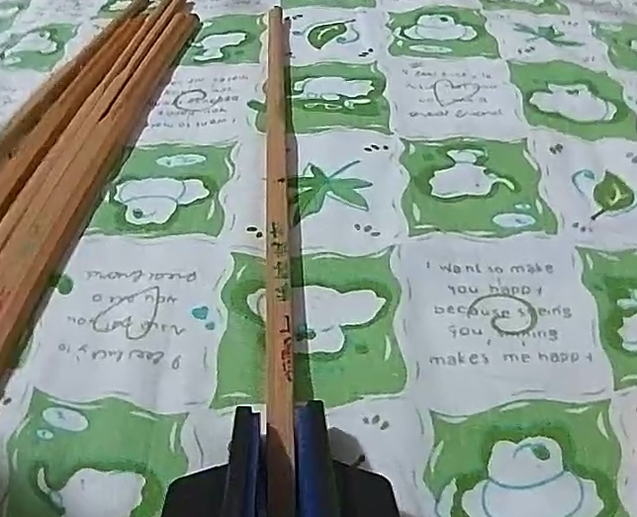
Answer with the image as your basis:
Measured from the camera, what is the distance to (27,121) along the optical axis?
207mm

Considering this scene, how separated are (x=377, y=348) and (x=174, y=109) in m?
0.12

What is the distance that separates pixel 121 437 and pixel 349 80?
148mm

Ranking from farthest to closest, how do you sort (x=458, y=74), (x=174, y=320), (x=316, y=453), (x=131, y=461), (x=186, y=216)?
(x=458, y=74)
(x=186, y=216)
(x=174, y=320)
(x=131, y=461)
(x=316, y=453)

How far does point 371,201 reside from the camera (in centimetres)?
17.2

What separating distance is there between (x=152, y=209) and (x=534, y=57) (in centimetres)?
15.8

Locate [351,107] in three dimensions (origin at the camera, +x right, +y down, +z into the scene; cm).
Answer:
(1.2, -5.2, 20.4)

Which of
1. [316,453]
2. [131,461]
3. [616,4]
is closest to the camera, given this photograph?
[316,453]

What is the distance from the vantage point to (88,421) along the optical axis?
0.421ft

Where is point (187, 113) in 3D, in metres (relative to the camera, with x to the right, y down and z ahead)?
(-0.046, -0.052, 0.208)

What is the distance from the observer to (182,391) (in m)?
0.13

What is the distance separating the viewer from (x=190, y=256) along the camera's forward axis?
162mm

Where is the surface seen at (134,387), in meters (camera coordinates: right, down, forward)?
(-0.043, 0.030, 0.134)

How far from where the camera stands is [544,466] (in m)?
0.12

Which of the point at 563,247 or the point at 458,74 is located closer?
the point at 563,247

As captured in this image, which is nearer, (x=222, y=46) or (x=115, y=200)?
(x=115, y=200)

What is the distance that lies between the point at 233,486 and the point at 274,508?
23 mm

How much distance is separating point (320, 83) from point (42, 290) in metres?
0.12

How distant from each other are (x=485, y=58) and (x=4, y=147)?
7.25 inches

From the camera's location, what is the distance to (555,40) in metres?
0.23

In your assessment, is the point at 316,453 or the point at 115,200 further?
the point at 115,200

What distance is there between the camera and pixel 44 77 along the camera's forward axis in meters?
0.23

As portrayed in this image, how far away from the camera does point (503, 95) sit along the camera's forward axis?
20.5 centimetres
